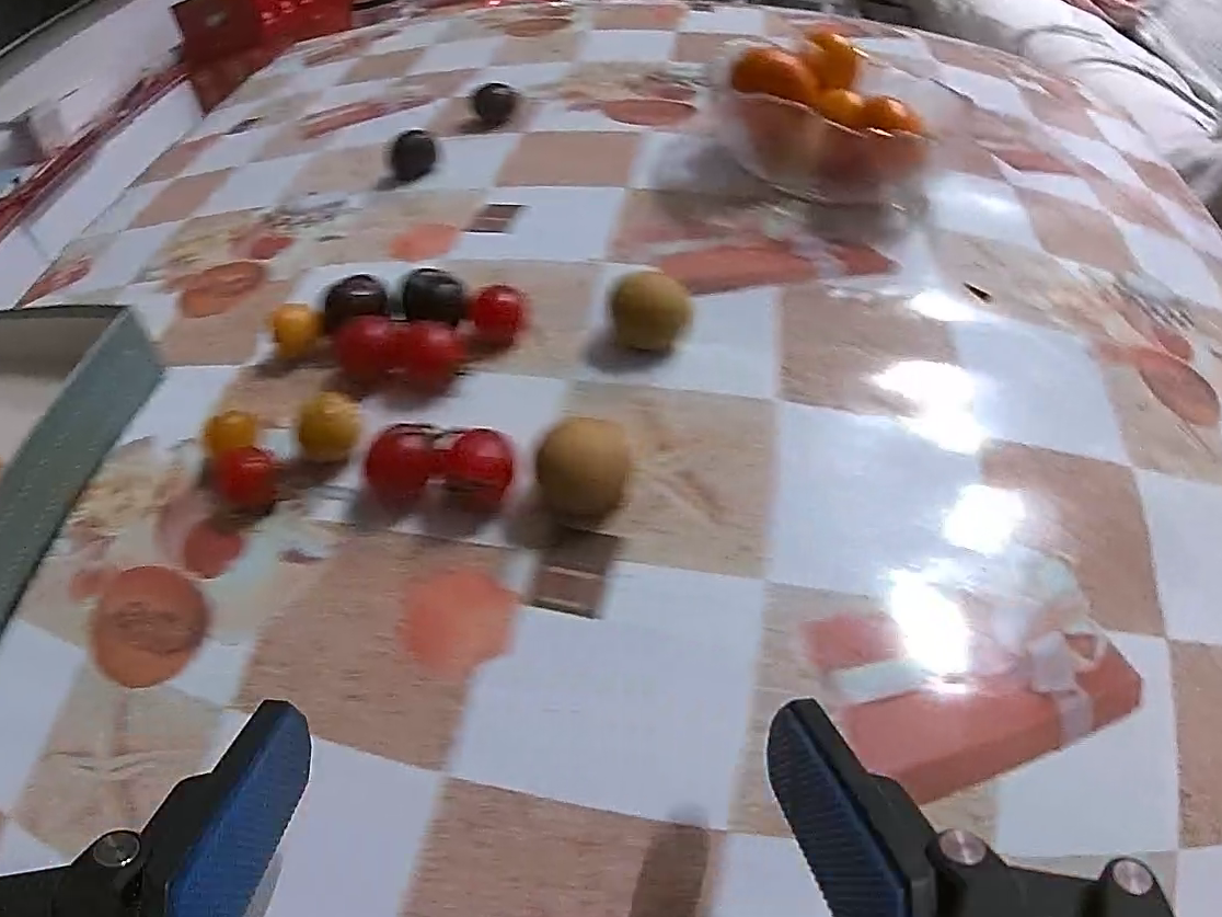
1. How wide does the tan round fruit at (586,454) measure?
Approximately 0.024 metres
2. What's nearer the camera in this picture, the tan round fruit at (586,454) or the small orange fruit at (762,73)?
The tan round fruit
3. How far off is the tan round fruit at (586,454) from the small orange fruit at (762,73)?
Approximately 0.192 metres
